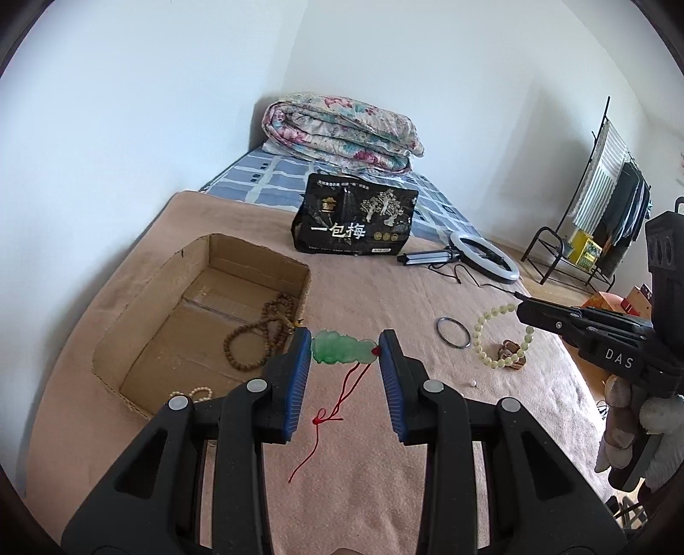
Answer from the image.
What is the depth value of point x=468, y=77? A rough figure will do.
48 in.
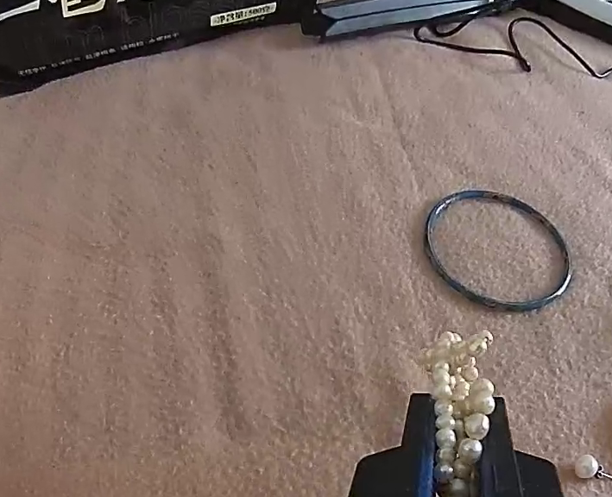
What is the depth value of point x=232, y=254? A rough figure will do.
9 in.
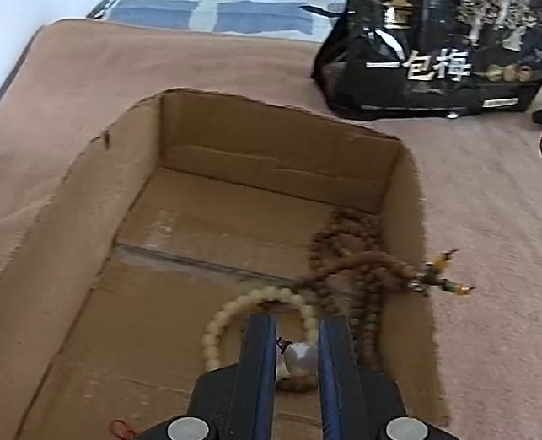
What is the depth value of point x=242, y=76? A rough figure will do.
19 in.
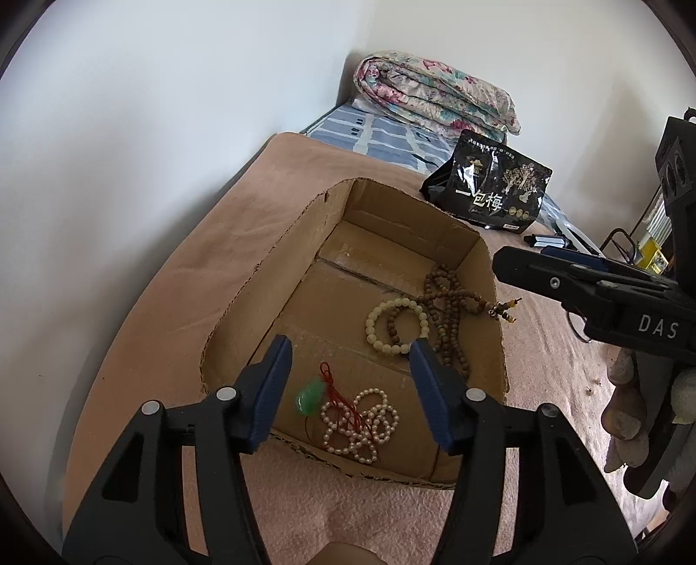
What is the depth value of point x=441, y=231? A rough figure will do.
11 in.
